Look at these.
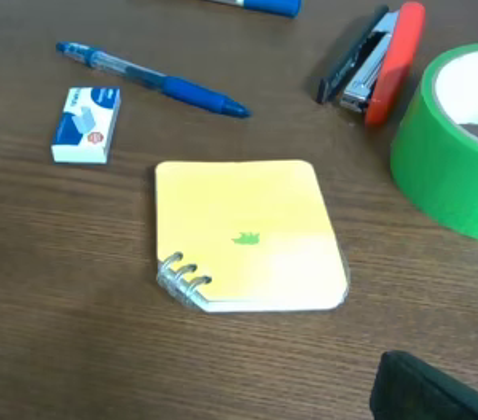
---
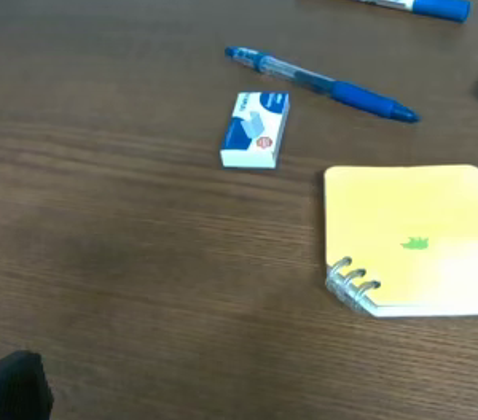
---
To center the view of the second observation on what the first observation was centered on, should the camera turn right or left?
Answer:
right
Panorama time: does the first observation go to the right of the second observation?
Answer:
yes
